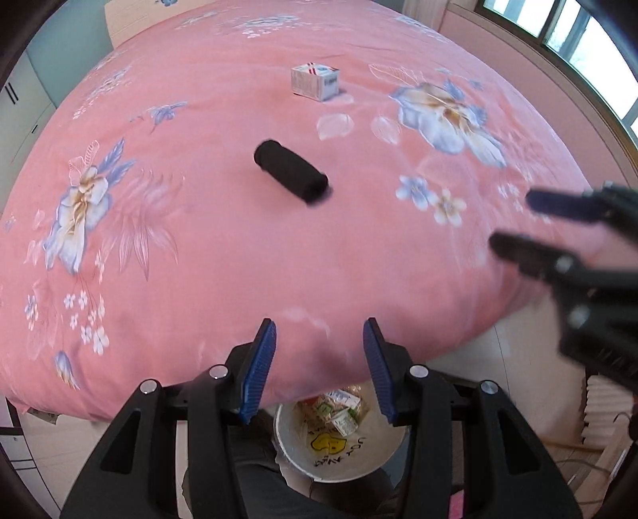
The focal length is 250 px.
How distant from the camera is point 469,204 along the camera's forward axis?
237 millimetres

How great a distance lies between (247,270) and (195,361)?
96 millimetres

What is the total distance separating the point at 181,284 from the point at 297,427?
1.537 feet

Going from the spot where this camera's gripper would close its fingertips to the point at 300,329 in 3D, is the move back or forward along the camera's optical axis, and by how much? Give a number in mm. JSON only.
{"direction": "forward", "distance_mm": 64}

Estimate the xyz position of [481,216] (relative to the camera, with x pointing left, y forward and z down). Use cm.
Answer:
(-18.6, 23.6, -5.7)

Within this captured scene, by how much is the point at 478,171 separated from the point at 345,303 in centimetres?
25.7

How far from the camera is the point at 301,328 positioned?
19.5 cm

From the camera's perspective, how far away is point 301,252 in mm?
212

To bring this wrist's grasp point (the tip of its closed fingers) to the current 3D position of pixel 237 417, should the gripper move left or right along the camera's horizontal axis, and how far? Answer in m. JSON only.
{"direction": "left", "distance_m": 0.026}

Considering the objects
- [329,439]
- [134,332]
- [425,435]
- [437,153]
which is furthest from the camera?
[329,439]

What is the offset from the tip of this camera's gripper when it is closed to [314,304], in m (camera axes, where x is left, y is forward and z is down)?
(0.006, 0.068, -0.003)

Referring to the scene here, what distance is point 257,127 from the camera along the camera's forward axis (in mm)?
270

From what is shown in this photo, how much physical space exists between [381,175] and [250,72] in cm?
33.1

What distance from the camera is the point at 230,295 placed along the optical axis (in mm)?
196

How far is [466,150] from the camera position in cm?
27.5

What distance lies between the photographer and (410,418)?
6.3 centimetres

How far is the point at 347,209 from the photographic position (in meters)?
0.23

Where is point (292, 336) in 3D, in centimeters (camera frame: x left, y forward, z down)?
(2.4, 19.3, 5.8)

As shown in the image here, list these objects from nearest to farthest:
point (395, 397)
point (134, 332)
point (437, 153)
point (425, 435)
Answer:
point (425, 435) < point (395, 397) < point (134, 332) < point (437, 153)

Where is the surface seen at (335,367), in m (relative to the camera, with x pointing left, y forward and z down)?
(-0.013, 0.211, 0.094)

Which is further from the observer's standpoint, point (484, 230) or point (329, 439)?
point (329, 439)

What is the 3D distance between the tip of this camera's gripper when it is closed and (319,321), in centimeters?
6.7

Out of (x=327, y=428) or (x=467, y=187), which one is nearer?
(x=467, y=187)

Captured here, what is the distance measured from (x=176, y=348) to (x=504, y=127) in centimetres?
61.7

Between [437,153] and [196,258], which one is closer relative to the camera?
[196,258]

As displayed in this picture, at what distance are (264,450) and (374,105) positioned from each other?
0.64m

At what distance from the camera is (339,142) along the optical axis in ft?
0.85
